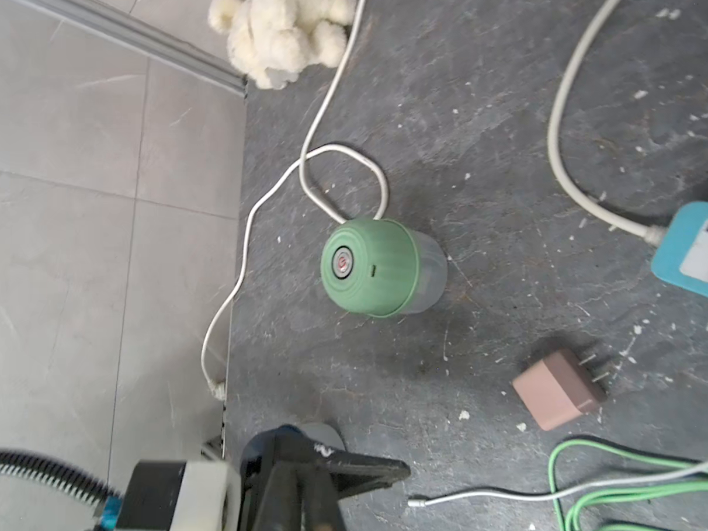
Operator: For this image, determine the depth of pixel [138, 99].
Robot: The depth is 69.2cm.
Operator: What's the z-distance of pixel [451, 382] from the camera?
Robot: Depth: 40.2cm.
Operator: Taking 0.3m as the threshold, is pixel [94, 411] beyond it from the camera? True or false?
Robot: True.
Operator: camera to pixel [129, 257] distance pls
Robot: Its depth is about 68.0cm.
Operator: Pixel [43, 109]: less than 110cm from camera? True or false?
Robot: True.
